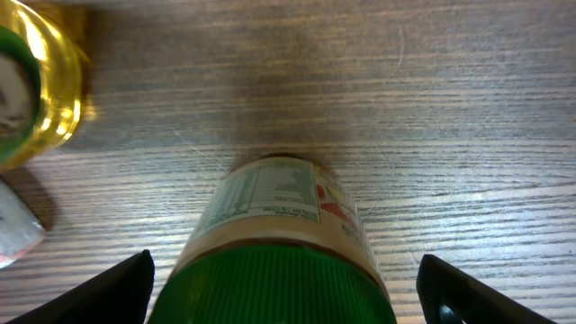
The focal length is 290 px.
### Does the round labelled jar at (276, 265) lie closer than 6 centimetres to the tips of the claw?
yes

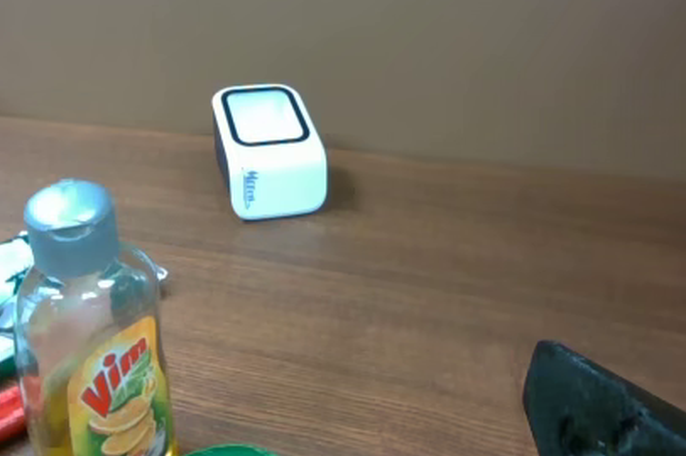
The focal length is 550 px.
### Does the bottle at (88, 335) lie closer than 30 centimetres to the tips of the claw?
yes

